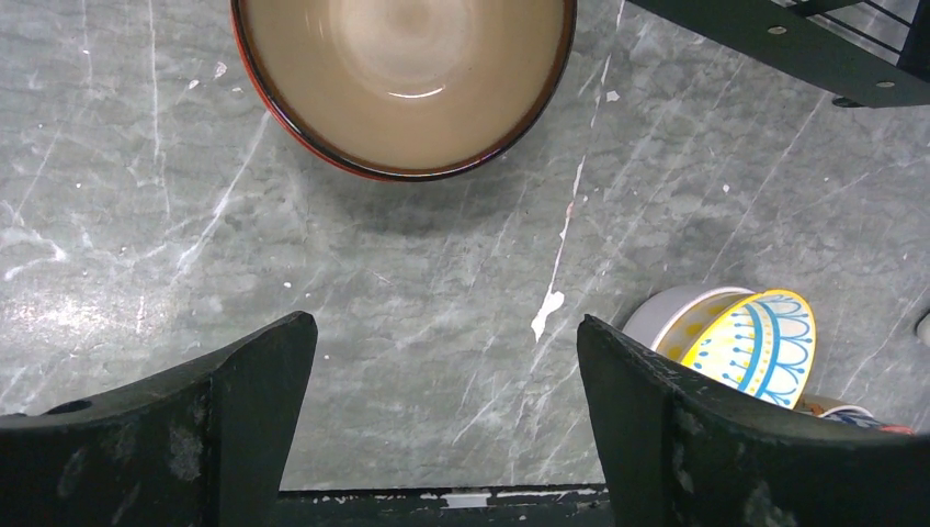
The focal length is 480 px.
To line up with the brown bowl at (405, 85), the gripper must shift left.
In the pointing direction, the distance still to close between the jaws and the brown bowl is 0.110 metres.
